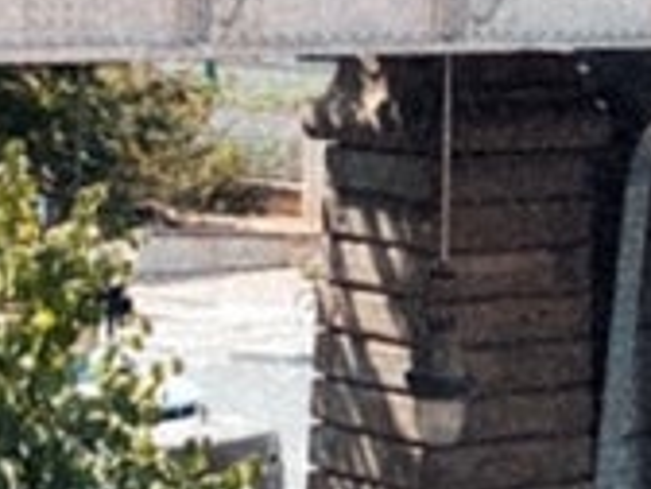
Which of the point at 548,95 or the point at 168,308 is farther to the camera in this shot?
the point at 168,308

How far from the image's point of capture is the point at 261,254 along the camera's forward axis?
59720mm

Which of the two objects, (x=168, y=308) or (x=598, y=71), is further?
(x=168, y=308)

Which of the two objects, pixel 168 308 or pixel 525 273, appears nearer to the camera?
pixel 525 273

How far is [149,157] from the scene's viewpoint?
4858cm

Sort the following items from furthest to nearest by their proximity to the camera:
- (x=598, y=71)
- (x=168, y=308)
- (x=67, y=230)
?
(x=168, y=308)
(x=598, y=71)
(x=67, y=230)

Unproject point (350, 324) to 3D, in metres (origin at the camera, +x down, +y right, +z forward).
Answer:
(0.53, 0.17, 29.17)

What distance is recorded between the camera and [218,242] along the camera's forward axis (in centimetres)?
5944

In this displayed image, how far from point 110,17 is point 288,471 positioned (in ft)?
78.7

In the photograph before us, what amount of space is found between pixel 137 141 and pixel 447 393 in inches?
669

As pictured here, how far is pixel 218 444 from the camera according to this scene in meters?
31.3

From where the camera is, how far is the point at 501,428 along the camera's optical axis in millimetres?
28585

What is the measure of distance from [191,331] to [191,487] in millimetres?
31568

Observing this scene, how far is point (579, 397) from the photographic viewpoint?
2894 centimetres

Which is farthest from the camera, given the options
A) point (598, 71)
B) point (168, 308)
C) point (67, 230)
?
point (168, 308)

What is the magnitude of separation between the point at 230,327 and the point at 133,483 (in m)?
32.1

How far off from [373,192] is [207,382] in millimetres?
19799

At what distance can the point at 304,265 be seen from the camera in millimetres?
57238

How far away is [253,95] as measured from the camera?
220 feet

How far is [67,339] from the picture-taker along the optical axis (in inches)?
855

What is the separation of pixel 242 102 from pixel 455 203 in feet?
124

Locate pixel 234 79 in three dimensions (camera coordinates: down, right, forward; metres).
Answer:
(-2.57, -1.42, 67.97)

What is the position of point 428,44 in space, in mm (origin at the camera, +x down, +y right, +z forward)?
(-906, 465, 19750)
